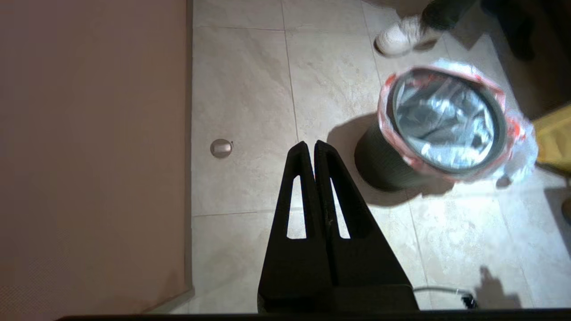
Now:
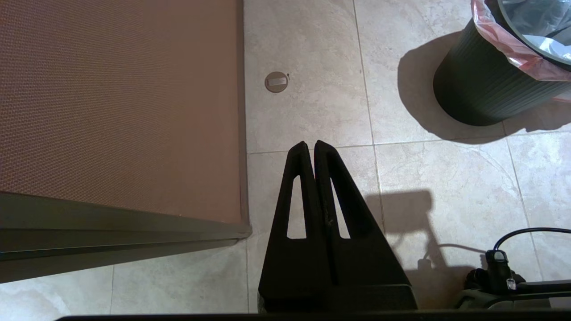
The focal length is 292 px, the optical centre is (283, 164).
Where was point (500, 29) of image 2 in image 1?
[396, 136]
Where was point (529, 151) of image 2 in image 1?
[424, 213]
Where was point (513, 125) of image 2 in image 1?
[413, 192]
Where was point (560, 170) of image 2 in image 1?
[445, 228]
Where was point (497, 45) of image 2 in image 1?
[394, 147]
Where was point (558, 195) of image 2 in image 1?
[444, 249]
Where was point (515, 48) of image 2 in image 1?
[405, 151]
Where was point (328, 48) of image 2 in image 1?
[268, 120]
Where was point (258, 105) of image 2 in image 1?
[203, 169]
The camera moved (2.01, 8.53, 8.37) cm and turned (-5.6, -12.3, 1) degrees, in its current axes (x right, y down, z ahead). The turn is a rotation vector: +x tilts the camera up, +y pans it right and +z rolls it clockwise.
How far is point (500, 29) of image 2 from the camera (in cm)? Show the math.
Same point in image 1: (396, 136)
Lens distortion: small
Without the rotation = (396, 136) rotated by (5.6, 12.3, -1) degrees = (478, 99)
Parallax in y = 99 − 29 = 70 px
Pixels from centre = 99 − 164 = -65 px
Depth = (focal length × move down − pixels from centre × move ahead) ÷ parallax = (292 × 8.53 − (-65) × 8.37) ÷ 70 = (2490.76 − (-544.05)) ÷ 70 = 3034.81 ÷ 70 = 43.4 cm
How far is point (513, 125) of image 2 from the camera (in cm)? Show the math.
Same point in image 1: (413, 192)
Lens distortion: small
Without the rotation = (413, 192) rotated by (5.6, 12.3, -1) degrees = (497, 162)
Parallax in y = 162 − 125 = 37 px
Pixels from centre = 162 − 164 = -2 px
Depth = (focal length × move down − pixels from centre × move ahead) ÷ parallax = (292 × 8.53 − (-2) × 8.37) ÷ 37 = (2490.76 − (-16.74)) ÷ 37 = 2507.5 ÷ 37 = 67.8 cm
